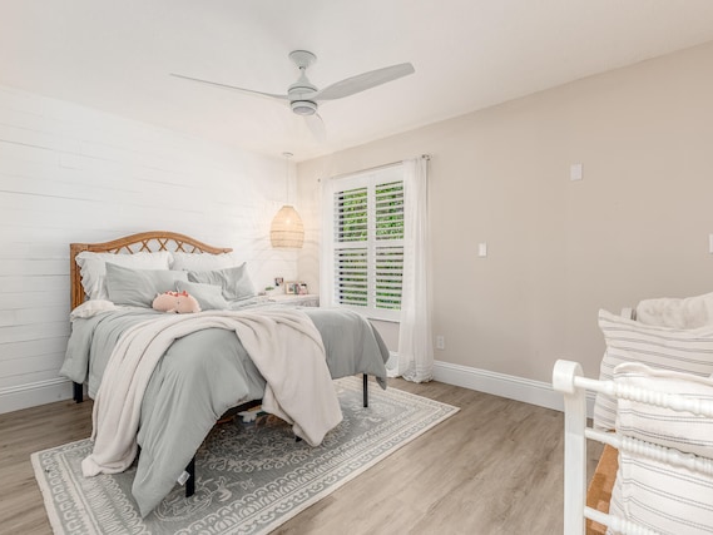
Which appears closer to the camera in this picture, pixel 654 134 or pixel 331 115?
pixel 654 134

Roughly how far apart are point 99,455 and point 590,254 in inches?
133

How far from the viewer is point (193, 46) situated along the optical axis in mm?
2492

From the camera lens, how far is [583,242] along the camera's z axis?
2873mm

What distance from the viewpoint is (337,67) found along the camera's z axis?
8.95ft

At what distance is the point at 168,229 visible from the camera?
4.00 m

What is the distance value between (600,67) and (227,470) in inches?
140

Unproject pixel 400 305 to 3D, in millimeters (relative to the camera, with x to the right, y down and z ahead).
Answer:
(467, 397, 4074)

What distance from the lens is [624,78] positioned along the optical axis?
8.83 ft

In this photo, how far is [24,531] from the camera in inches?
65.7

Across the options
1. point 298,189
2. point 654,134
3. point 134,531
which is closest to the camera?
point 134,531

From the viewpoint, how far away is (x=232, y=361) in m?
1.98

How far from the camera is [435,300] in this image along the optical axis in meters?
3.79

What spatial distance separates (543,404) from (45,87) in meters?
4.63

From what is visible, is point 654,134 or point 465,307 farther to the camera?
point 465,307

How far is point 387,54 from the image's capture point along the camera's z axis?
2578 millimetres

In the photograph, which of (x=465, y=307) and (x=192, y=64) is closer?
(x=192, y=64)

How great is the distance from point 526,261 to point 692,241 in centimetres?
105

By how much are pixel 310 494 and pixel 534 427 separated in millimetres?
1643

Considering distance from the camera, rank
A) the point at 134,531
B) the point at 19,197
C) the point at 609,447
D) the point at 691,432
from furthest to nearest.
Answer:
the point at 19,197 > the point at 134,531 > the point at 609,447 > the point at 691,432

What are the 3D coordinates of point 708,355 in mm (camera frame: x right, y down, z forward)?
(1200, 299, 1292)

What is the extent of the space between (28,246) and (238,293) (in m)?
1.67

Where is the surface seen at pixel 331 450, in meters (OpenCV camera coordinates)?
(-0.15, 1.11, 2.34)
